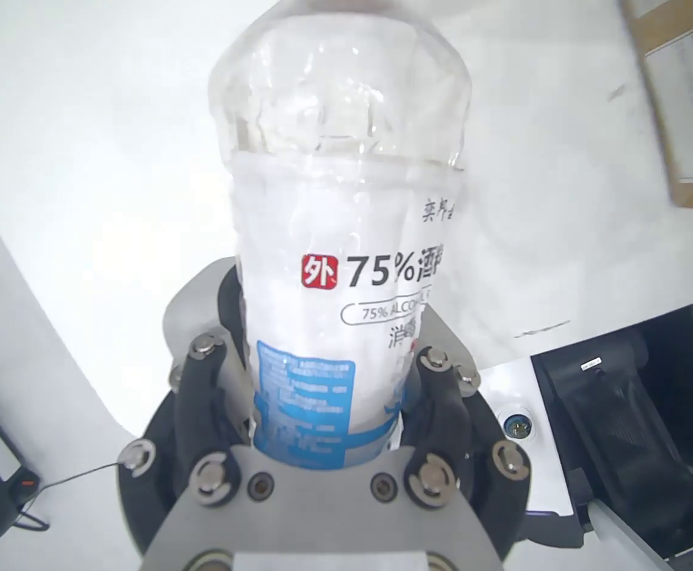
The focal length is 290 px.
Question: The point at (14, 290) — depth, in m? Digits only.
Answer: 0.863

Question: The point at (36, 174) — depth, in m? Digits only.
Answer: 0.175

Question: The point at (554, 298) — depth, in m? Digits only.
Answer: 0.196

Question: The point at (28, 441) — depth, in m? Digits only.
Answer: 1.046

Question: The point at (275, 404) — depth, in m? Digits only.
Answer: 0.080

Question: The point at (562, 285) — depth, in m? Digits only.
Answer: 0.193

